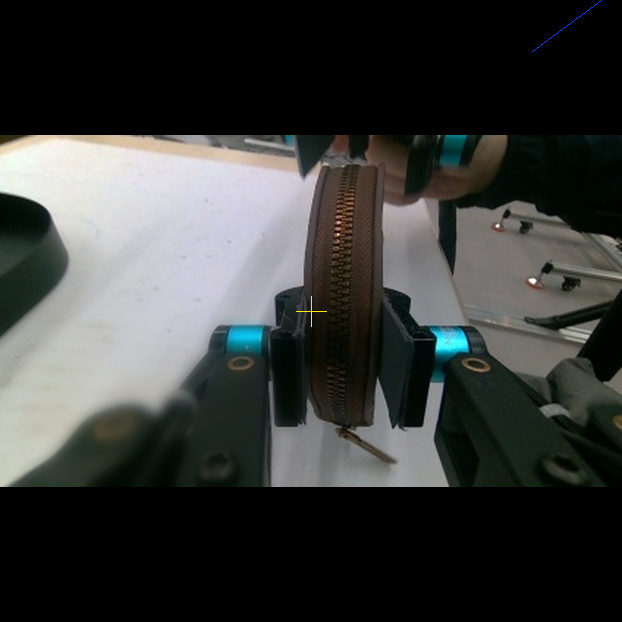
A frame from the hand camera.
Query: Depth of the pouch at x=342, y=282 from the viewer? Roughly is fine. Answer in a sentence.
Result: The pouch at x=342, y=282 appears at a camera distance of 9 cm.
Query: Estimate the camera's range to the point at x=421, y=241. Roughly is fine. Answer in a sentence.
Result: The point at x=421, y=241 appears at a camera distance of 32 cm.
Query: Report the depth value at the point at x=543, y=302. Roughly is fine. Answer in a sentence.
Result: Along the camera's viewing axis, the point at x=543, y=302 is 147 cm out.
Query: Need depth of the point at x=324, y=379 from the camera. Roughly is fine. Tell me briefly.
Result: The scene depth at the point at x=324, y=379 is 10 cm.
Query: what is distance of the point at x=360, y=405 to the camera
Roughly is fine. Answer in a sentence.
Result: From the lens, the point at x=360, y=405 is about 10 cm away.
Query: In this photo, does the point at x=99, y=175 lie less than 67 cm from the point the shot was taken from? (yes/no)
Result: yes
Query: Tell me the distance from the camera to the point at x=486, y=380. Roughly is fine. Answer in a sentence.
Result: The camera is separated from the point at x=486, y=380 by 7 cm.
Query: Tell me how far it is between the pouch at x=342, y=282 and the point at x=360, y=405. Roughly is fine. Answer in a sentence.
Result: Measured in 3D, the distance from the pouch at x=342, y=282 to the point at x=360, y=405 is 4 cm.
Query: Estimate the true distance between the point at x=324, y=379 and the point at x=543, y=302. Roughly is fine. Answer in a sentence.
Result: The 3D distance between the point at x=324, y=379 and the point at x=543, y=302 comes to 175 cm.
